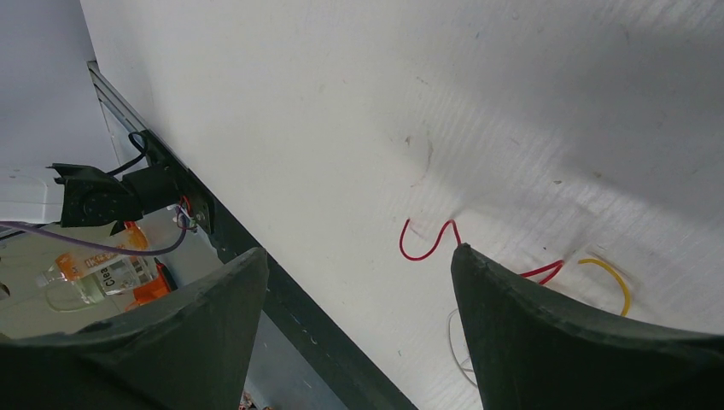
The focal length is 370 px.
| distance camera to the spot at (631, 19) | 13.1 cm |
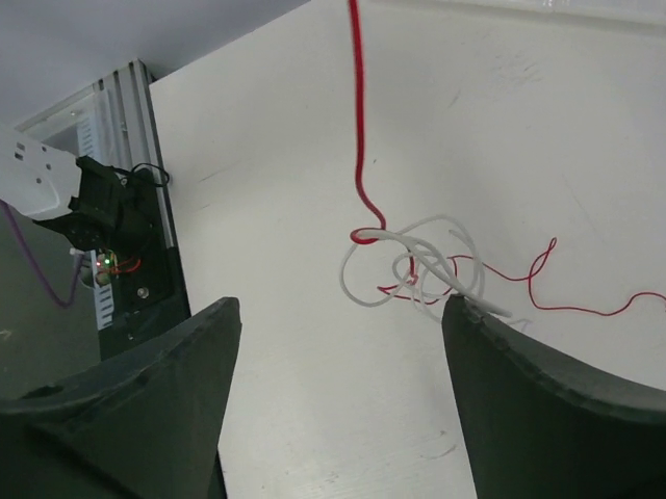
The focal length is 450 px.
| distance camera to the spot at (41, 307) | 62.4 cm |
